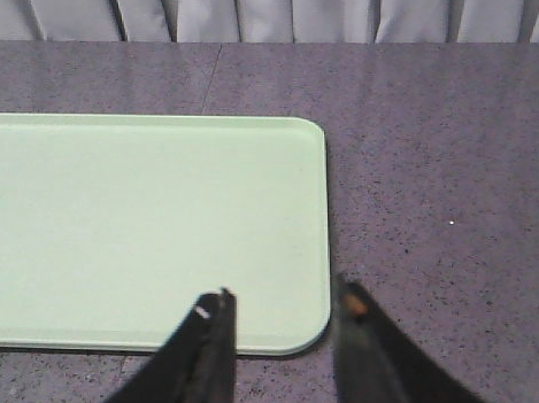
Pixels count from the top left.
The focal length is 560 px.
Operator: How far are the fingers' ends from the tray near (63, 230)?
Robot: approximately 14.4 inches
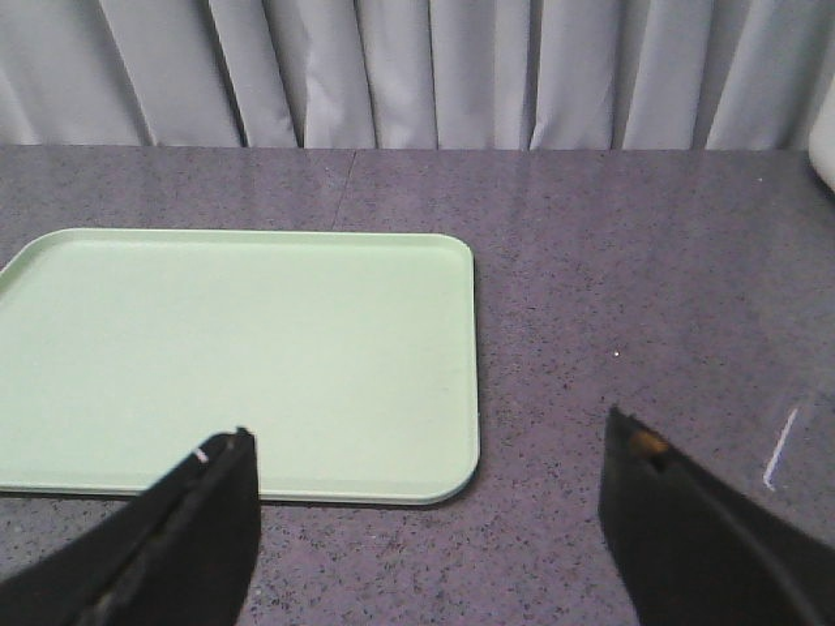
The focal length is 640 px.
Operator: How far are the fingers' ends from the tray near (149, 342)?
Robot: approximately 15.5 inches
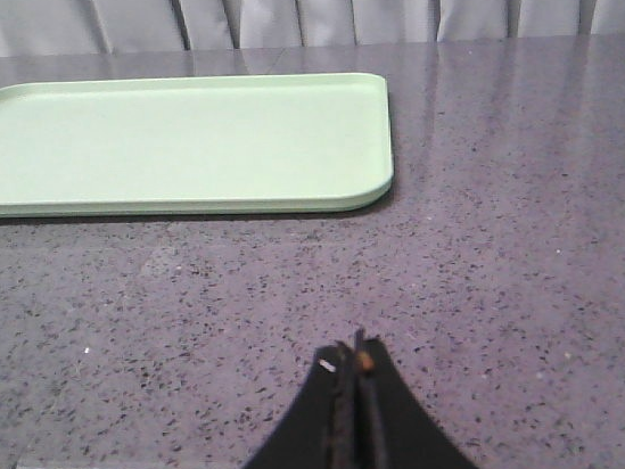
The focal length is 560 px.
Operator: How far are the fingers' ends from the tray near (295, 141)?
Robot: approximately 12.6 inches
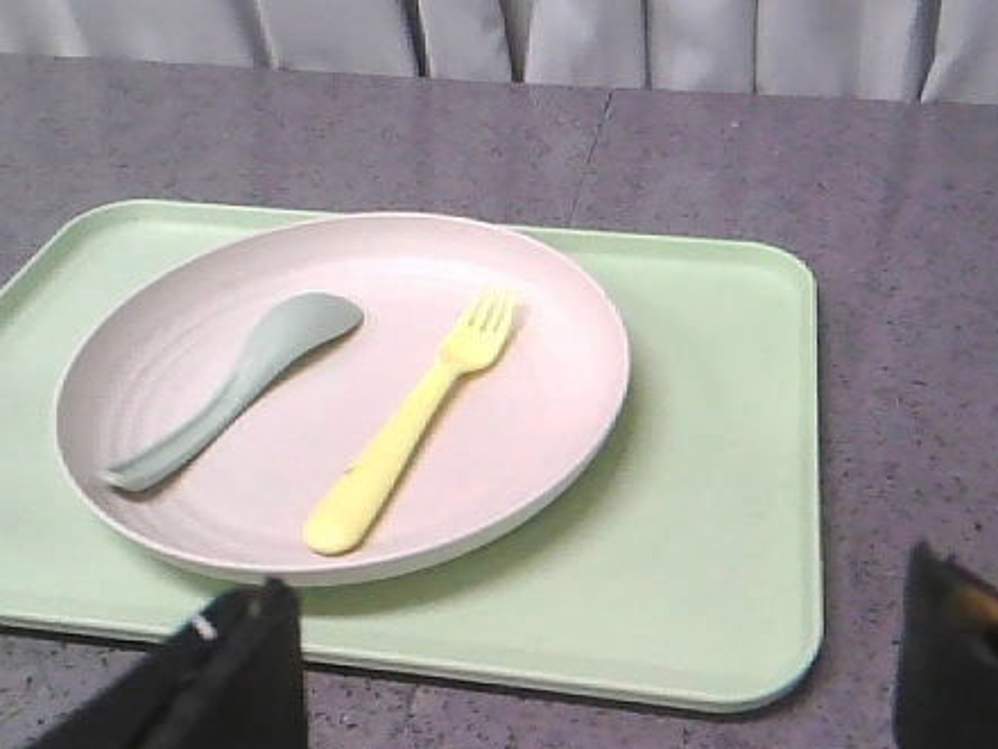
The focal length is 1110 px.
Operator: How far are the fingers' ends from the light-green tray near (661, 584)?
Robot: approximately 11.0 inches
